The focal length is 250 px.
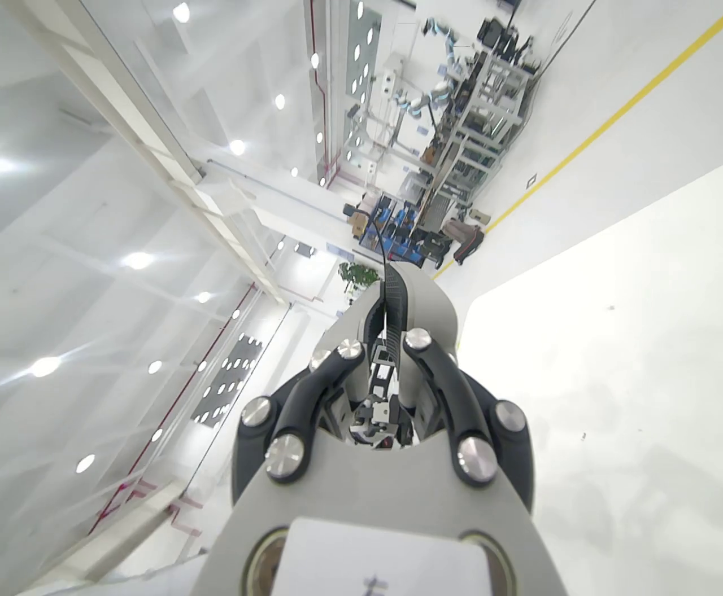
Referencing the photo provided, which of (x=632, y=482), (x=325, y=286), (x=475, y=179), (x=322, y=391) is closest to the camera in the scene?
(x=322, y=391)

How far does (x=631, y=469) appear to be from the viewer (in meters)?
0.306

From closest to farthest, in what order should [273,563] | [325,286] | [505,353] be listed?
[273,563] → [505,353] → [325,286]

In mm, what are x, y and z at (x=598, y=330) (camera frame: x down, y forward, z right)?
(87, 423, 362)

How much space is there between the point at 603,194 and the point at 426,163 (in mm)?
3275

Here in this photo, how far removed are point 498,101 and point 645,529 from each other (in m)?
4.342

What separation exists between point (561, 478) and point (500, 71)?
15.982 feet

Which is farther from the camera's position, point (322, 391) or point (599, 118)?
point (599, 118)

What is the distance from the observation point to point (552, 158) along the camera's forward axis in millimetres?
2174

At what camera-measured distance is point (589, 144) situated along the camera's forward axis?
177.9cm

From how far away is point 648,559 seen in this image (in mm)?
256

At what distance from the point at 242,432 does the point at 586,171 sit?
2274mm

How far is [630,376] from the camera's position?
0.349 metres

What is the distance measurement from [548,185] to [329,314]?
6.340 m

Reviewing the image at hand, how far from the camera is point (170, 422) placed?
6.137 metres

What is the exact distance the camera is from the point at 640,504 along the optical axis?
0.283 meters

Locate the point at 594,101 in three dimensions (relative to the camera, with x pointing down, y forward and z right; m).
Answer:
(-1.370, 1.950, 1.635)

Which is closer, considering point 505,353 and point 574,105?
point 505,353

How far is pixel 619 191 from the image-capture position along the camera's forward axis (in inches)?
53.72

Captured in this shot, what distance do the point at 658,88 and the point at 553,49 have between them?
2.745m

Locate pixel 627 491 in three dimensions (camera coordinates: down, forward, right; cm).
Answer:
(25.3, 29.9, 29.1)

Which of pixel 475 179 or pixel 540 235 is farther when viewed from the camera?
pixel 475 179

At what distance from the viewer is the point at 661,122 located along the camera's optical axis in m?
1.291
